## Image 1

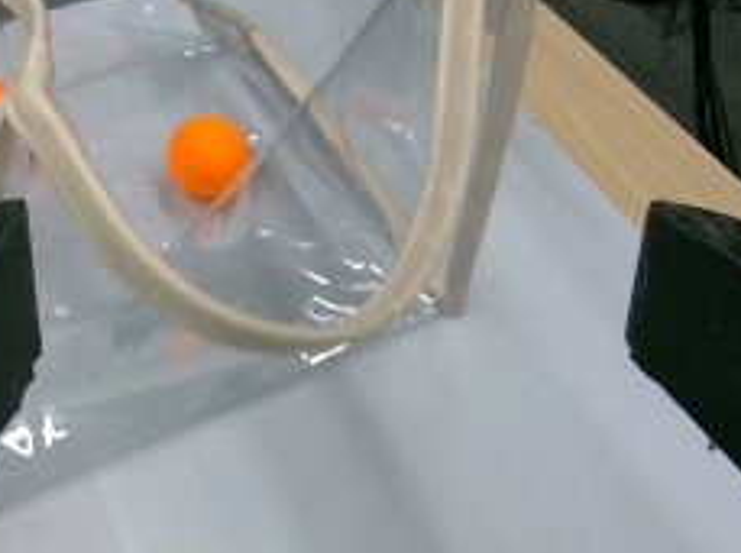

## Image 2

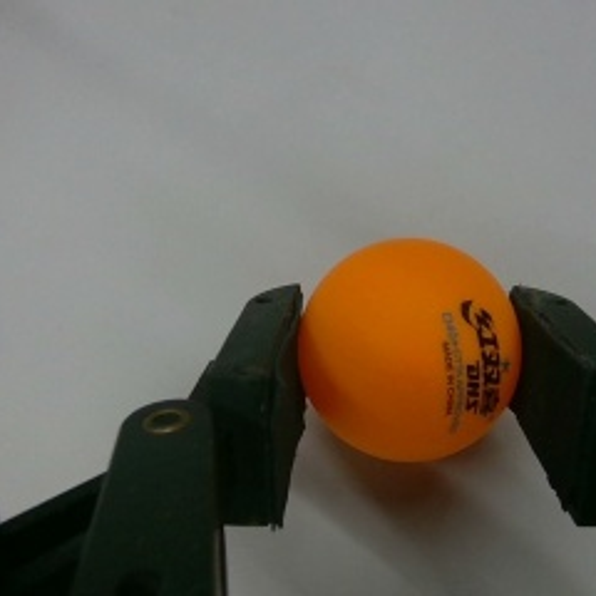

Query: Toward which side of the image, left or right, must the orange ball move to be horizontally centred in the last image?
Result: Left
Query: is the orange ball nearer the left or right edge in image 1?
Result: Left
